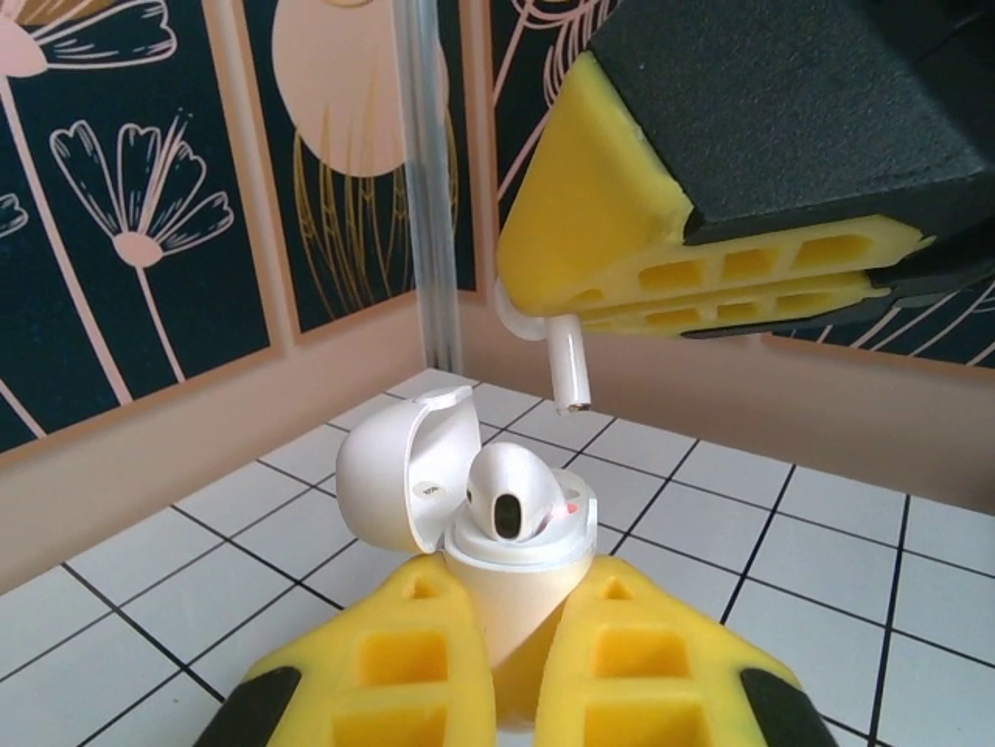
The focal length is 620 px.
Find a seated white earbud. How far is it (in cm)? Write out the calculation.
Pixel: (513, 490)
Edge pixels: (478, 453), (538, 529)
Apparent size = sqrt((538 - 478)**2 + (529 - 453)**2) = 97 px
Real size ~ 1.3 cm
Depth = focal length * real size / apparent size = 620 * 1.3 / 97 = 8.3 cm
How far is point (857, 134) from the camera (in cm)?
7.8
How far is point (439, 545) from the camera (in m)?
0.09
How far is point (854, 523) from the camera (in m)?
0.54
